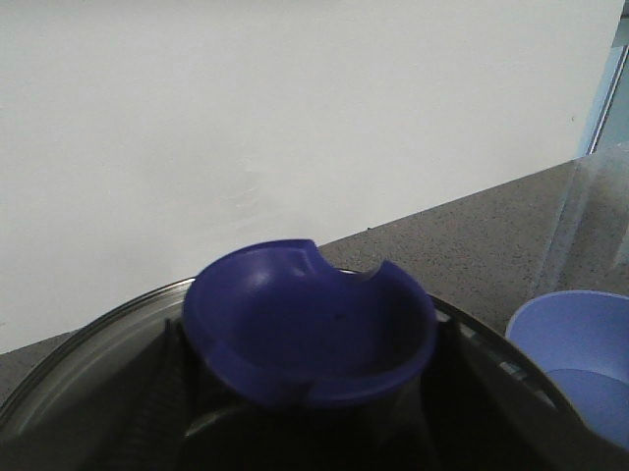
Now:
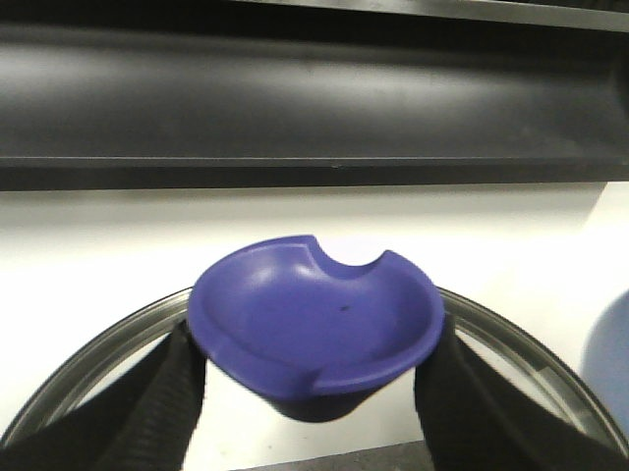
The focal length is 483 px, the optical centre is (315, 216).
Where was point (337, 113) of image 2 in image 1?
out of view
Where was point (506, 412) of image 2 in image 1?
on the gripper
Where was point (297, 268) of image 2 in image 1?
moved
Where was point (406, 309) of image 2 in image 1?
moved
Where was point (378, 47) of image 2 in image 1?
out of view
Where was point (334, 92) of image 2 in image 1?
out of view
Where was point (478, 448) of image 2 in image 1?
on the gripper
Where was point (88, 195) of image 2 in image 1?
out of view
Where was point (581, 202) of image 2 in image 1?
out of view
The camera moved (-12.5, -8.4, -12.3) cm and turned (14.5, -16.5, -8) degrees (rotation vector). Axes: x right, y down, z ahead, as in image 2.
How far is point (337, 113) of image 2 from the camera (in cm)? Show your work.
In image 1: out of view, so can't triangulate
Depth ≈ 35.4 cm
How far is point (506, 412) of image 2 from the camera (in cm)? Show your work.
In image 1: it moves with the camera, so can't triangulate
Depth ≈ 7.7 cm
